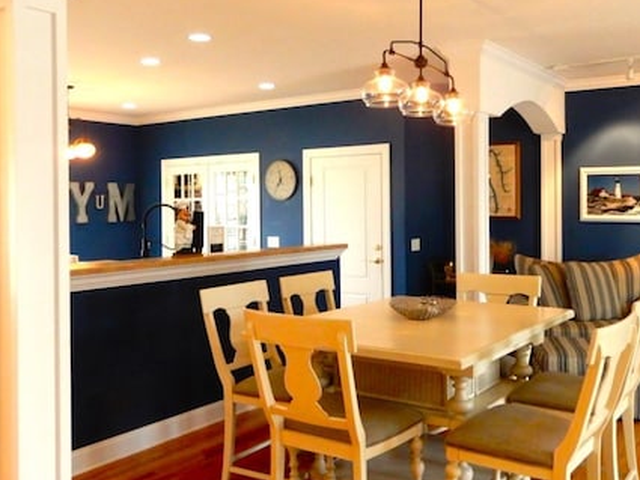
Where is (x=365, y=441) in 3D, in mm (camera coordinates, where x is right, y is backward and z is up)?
(163, -2496, -727)

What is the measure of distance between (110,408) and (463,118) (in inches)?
95.2

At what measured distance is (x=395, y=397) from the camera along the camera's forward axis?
122 inches

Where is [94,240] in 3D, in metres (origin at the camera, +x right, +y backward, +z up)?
(-2.59, -7.84, 0.00)

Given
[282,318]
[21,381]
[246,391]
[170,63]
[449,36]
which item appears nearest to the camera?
[21,381]

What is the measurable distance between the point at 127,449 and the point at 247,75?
10.6ft

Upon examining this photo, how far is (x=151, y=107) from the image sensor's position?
24.6ft

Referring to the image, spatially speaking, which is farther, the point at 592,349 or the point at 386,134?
the point at 386,134

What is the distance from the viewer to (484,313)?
3.45 meters

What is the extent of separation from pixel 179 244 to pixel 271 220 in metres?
2.77

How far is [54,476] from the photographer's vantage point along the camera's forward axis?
203 centimetres

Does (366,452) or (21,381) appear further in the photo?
(366,452)

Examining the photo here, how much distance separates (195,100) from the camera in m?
7.00

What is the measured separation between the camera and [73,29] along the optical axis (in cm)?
422

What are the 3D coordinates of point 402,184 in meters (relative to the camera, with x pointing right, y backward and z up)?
(0.76, -6.23, 0.51)

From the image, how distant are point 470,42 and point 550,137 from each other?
6.61ft

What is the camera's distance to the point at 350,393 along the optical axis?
2.40m

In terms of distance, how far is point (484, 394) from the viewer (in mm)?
3267

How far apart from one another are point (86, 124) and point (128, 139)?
0.62m

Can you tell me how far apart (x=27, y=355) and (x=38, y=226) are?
365 millimetres

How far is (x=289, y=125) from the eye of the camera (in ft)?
23.0

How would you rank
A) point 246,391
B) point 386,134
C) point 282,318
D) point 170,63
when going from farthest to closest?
point 386,134, point 170,63, point 246,391, point 282,318

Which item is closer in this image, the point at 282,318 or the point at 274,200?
the point at 282,318
